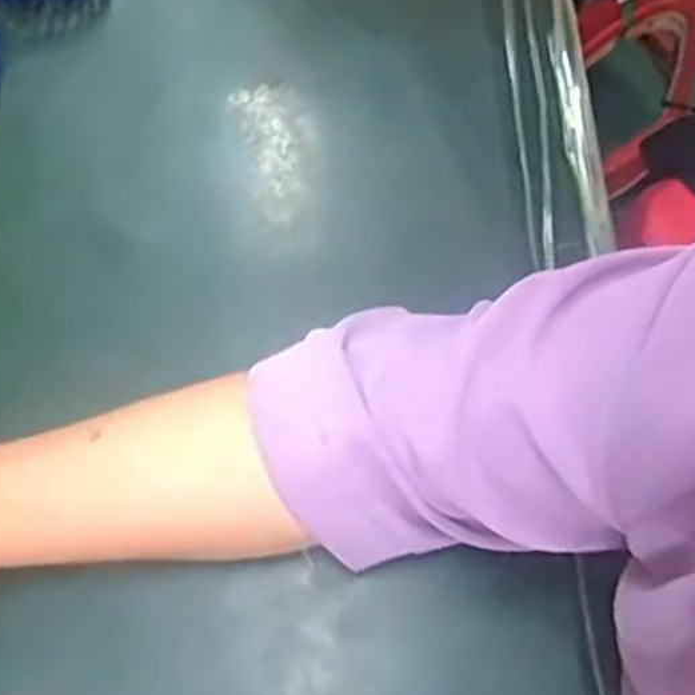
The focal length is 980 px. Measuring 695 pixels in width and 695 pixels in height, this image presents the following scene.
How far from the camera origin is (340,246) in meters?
0.55

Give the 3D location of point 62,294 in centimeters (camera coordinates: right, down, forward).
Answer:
(-15.2, -3.0, 53.7)

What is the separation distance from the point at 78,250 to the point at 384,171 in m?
0.17

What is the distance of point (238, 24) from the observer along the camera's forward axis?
0.60m

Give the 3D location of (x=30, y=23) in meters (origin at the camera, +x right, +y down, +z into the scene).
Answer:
(-0.185, -0.190, 0.568)

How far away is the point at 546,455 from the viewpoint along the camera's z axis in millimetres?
338

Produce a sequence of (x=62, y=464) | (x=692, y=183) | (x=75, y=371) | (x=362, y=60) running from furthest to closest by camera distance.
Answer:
(x=692, y=183) → (x=362, y=60) → (x=75, y=371) → (x=62, y=464)

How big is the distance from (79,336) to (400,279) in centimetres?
17.4

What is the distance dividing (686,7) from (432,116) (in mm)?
541

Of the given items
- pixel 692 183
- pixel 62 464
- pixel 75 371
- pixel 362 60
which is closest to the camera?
pixel 62 464

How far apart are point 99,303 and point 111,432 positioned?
0.12 meters

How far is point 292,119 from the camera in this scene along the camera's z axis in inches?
22.51

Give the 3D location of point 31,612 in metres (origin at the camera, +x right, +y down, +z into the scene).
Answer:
(-0.135, 0.112, 0.449)

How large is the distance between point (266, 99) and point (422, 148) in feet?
0.33

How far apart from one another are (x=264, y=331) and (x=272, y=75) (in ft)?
0.53

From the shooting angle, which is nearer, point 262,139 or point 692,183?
point 262,139

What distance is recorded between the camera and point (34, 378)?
0.52 meters

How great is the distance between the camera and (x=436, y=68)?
0.57m

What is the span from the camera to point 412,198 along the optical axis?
0.55m

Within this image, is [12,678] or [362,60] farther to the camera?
[362,60]

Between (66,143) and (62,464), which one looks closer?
(62,464)

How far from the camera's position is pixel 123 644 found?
45.3 centimetres

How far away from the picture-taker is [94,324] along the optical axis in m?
0.54
